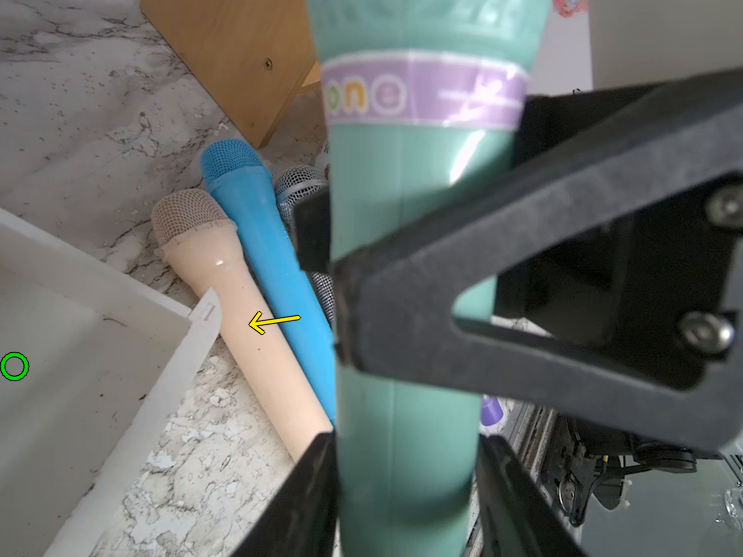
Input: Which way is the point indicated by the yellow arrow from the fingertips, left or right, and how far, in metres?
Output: Left: 0.102m.
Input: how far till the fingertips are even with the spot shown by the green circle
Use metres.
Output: 0.079m.
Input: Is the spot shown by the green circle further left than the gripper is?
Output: Yes.
